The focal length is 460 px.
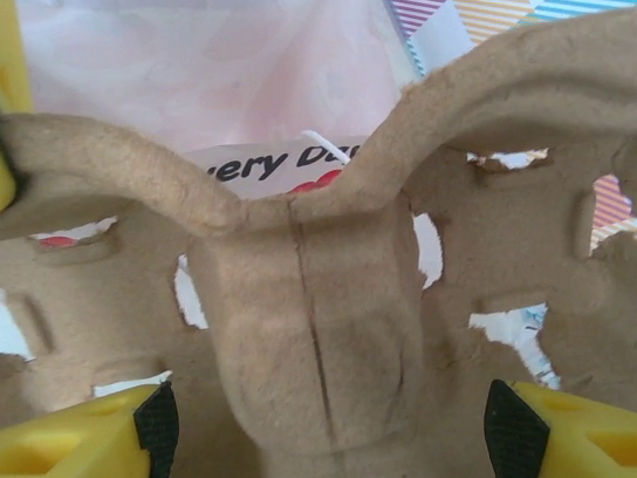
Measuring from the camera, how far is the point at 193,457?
109 millimetres

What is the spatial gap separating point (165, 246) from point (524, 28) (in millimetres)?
85

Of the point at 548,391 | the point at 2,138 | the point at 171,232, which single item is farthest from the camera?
the point at 171,232

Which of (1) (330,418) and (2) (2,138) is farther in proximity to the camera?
(1) (330,418)

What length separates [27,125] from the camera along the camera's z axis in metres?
0.062

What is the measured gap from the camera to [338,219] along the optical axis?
0.074 metres

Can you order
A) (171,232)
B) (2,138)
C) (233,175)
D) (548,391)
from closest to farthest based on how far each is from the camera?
(2,138) < (548,391) < (171,232) < (233,175)

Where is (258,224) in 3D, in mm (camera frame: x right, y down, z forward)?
(-9, -2, 71)

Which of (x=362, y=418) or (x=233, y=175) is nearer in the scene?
(x=362, y=418)

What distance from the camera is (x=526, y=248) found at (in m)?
0.117

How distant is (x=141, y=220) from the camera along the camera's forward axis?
0.347ft

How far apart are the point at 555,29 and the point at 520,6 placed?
0.570 meters

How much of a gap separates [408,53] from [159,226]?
64.8cm

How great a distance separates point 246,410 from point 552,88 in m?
0.073

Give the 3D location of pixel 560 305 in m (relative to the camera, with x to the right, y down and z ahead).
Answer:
(0.065, 0.018, 0.123)

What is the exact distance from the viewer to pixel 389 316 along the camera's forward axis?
79 mm

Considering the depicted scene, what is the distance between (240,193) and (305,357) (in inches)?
6.41

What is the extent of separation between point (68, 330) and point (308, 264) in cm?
7.0

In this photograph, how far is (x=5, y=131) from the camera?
6.1cm

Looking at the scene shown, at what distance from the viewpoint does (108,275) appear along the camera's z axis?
10.8cm

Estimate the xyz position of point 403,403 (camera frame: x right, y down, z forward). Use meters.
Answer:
(0.016, 0.031, 0.086)

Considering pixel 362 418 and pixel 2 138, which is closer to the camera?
pixel 2 138

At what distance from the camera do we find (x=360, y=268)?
0.256ft
